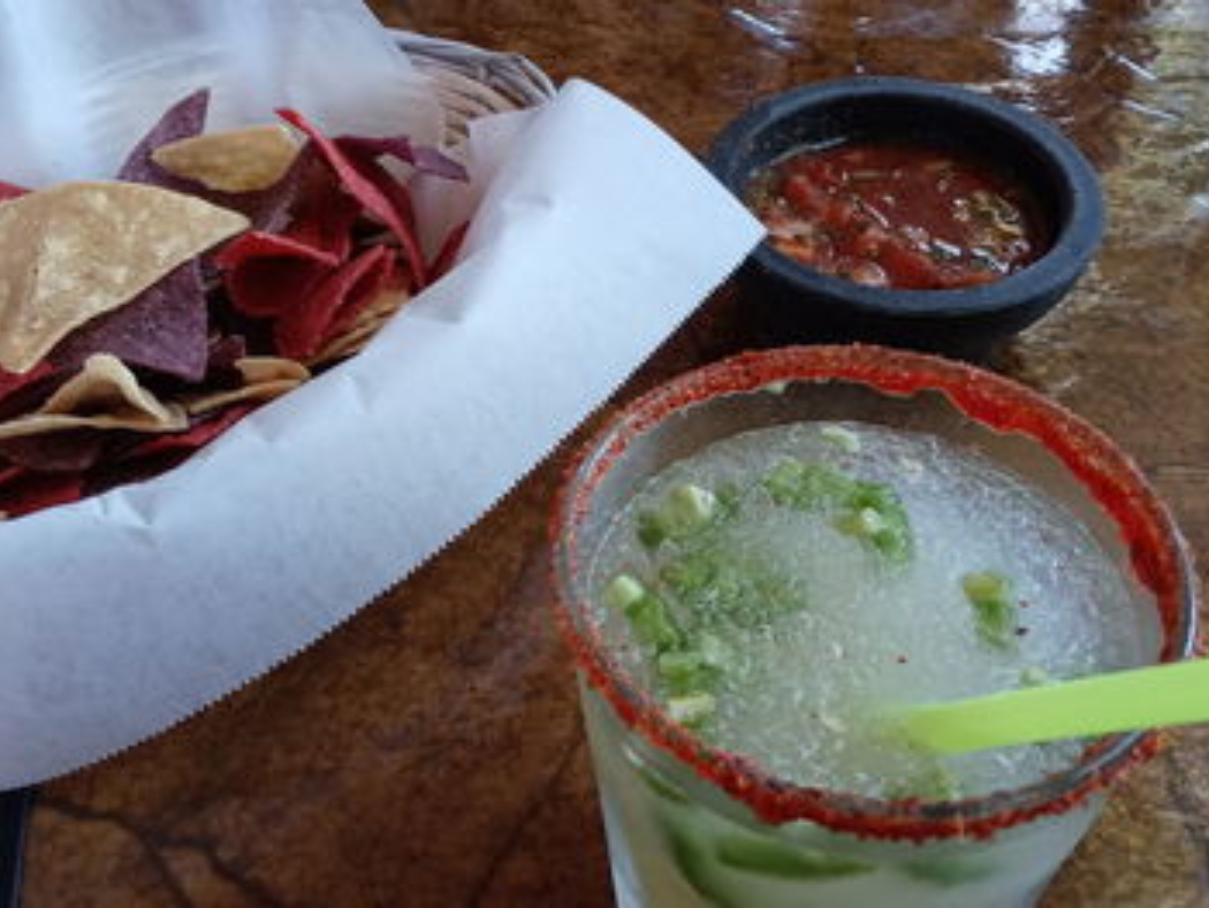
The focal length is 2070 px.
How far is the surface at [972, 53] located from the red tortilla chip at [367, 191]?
207 mm

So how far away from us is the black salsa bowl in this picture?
515 mm

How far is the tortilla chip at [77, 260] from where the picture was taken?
491 mm

